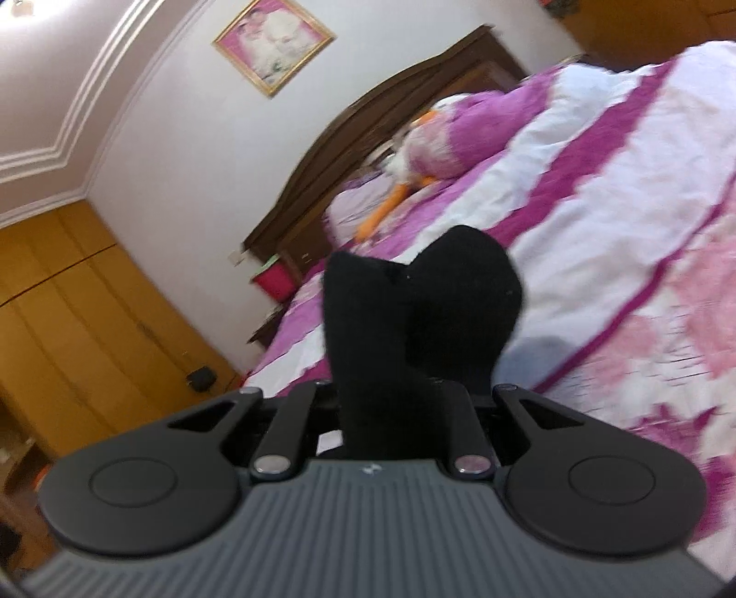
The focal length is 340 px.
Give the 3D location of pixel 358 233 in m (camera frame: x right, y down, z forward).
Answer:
(-0.070, -0.236, 1.562)

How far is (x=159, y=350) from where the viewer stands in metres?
2.15

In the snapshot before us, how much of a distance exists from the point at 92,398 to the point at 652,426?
2.40m

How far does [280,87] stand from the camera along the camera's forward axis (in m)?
1.86

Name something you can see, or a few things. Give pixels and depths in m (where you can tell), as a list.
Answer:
- black garment [423,294]
- bed [598,192]: 0.312 m

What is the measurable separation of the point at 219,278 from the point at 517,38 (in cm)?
267.1

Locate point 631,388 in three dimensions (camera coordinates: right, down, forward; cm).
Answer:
(16.2, 6.5, 16.2)

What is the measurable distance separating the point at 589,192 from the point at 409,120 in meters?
1.75

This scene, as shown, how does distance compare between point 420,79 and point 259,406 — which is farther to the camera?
point 420,79

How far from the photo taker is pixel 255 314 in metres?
2.48

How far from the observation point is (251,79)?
6.058 ft

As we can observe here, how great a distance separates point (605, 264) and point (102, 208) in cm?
334.5

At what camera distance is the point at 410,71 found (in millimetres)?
1726

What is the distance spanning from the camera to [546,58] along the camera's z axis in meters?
1.60

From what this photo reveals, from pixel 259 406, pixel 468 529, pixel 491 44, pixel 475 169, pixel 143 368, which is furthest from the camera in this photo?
pixel 143 368

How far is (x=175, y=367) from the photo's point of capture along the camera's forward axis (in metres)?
2.17

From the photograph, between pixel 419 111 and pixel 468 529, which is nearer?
pixel 468 529

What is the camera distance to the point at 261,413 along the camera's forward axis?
0.274 ft
